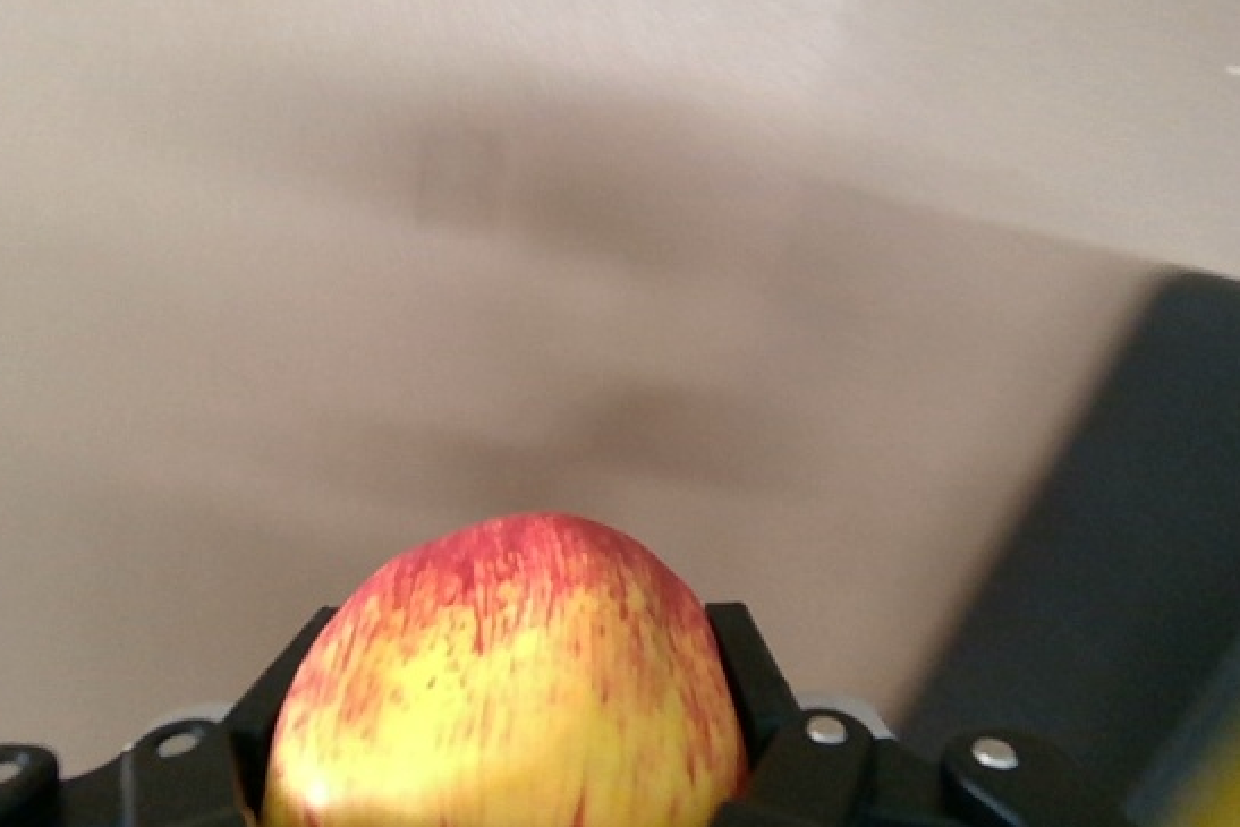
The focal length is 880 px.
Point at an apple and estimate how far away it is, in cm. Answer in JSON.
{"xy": [520, 685], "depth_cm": 10.4}
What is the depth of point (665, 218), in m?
0.244
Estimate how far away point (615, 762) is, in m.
0.100
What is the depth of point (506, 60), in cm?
23.3
